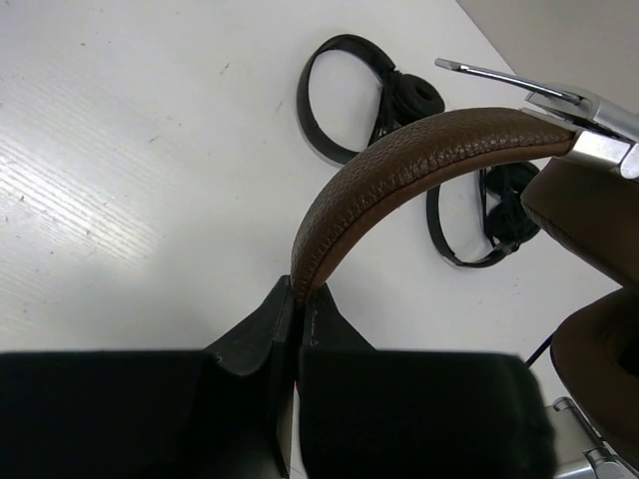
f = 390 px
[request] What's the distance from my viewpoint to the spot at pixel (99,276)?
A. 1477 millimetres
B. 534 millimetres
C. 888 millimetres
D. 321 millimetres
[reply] D. 321 millimetres
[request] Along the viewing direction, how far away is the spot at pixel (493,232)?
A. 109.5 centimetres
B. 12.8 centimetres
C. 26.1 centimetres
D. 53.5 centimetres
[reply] D. 53.5 centimetres
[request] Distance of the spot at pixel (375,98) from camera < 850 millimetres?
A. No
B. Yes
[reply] B. Yes
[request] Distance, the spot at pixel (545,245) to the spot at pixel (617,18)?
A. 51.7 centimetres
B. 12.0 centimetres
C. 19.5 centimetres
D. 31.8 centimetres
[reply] D. 31.8 centimetres
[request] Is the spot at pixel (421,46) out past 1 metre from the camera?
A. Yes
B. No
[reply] B. No
